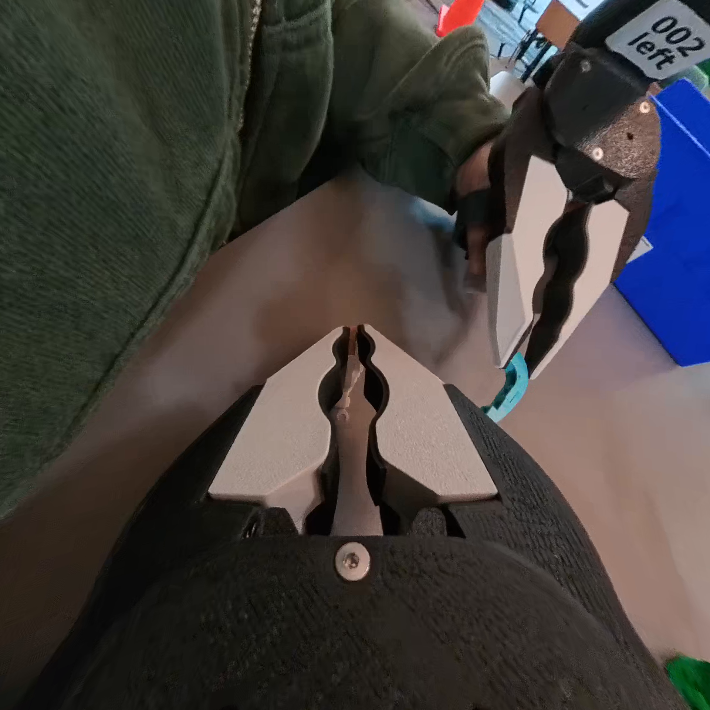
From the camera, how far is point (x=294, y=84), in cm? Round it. Approximately 14 centimetres.
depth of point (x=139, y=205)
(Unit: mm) Its depth is about 78 millimetres.
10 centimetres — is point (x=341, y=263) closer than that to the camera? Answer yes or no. no
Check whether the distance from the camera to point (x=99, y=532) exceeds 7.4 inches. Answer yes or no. no
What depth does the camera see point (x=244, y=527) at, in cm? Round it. The camera is 6 centimetres from point (x=244, y=527).
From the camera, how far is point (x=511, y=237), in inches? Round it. Point (x=511, y=237) sits about 5 inches away.
